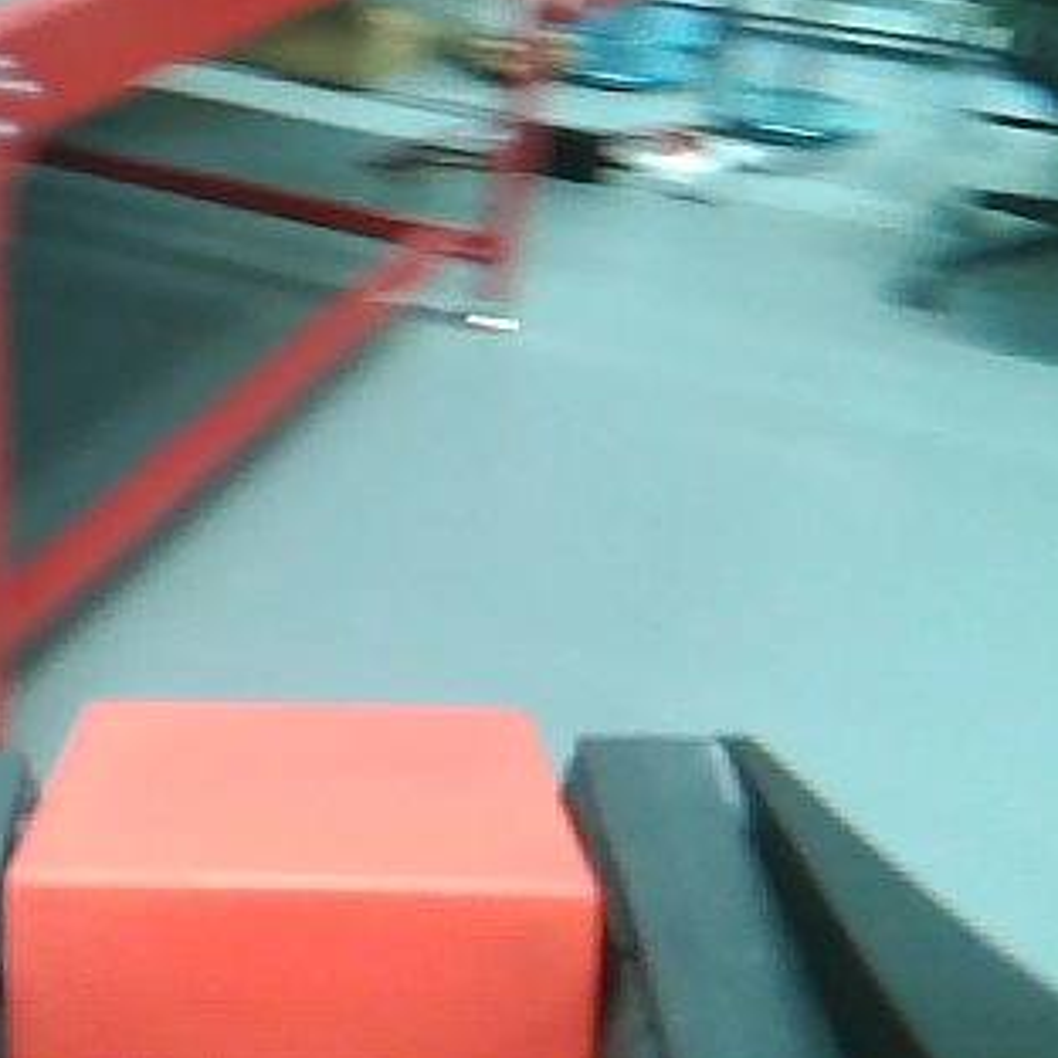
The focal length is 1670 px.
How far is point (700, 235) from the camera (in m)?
2.919
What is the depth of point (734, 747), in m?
0.121
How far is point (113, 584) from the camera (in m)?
1.926
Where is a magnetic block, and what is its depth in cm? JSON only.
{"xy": [300, 930], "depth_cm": 9.8}
